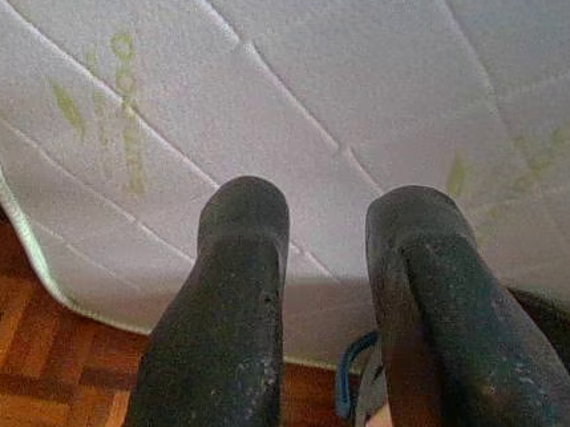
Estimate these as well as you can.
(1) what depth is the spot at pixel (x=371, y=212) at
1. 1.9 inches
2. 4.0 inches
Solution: 2
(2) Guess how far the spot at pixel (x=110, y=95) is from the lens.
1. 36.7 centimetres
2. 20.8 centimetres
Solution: 1
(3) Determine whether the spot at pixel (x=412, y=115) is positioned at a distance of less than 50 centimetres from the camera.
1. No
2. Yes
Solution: 2
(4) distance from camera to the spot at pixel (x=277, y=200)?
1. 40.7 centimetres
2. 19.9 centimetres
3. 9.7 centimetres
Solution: 3
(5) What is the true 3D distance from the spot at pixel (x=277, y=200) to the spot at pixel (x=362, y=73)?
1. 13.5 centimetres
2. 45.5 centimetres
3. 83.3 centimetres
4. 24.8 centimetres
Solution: 4
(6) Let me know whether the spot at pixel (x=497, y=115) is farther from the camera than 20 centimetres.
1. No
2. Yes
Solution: 2
